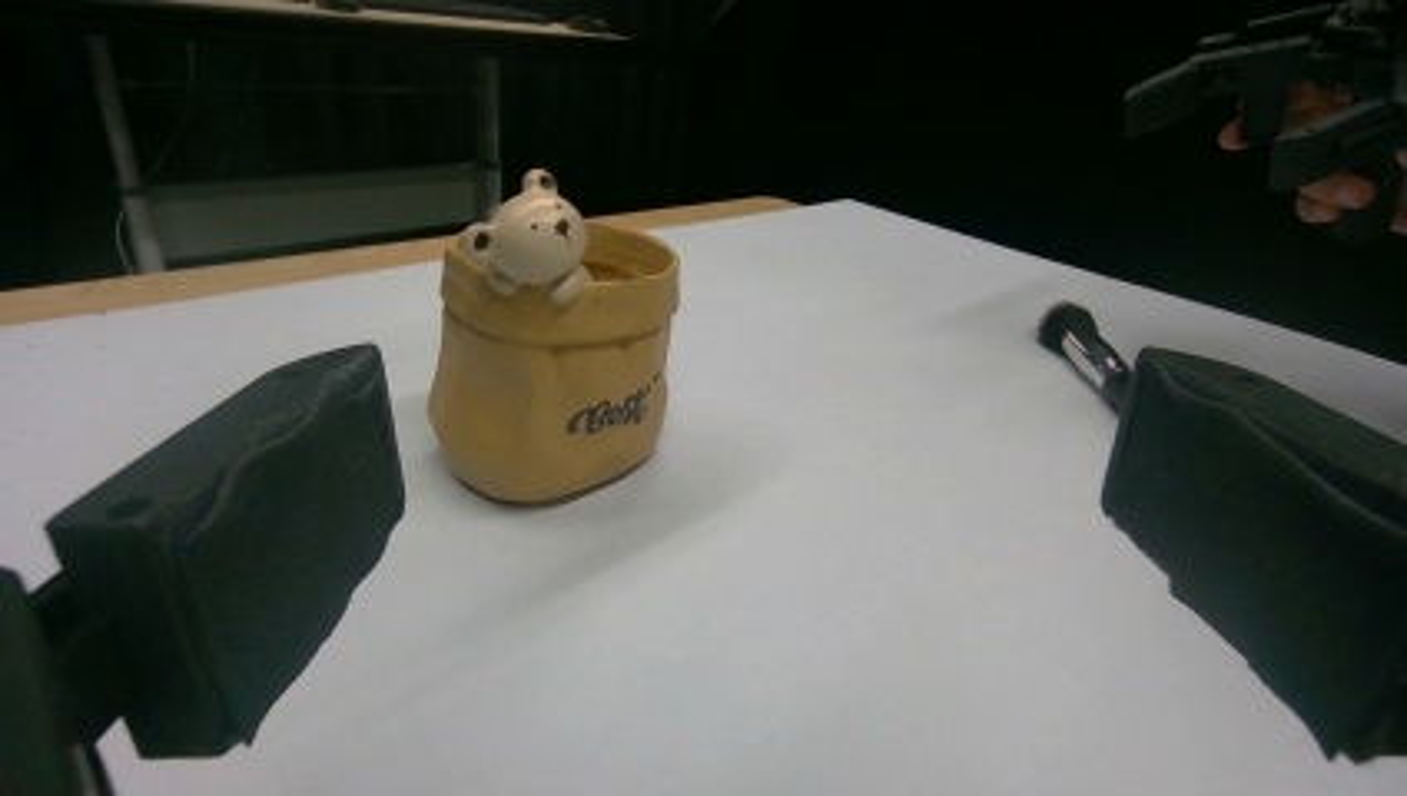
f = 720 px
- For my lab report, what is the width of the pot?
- 7.3 cm
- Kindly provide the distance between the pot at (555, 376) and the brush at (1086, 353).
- 30.4 cm
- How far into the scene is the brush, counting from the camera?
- 38.8 cm
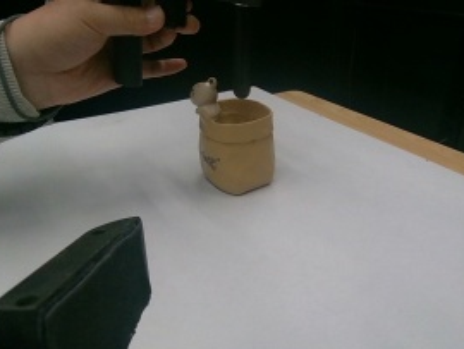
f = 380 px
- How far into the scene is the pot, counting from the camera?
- 35.5 cm
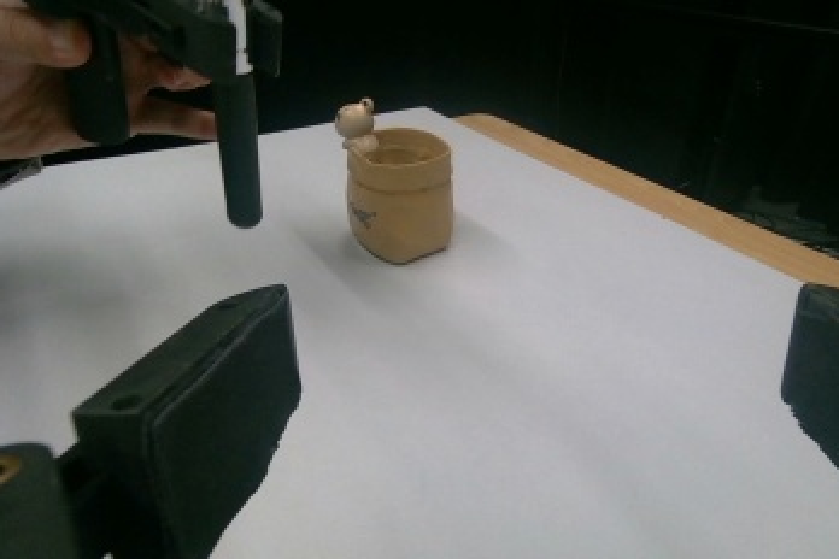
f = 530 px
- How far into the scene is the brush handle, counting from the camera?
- 23.2 cm
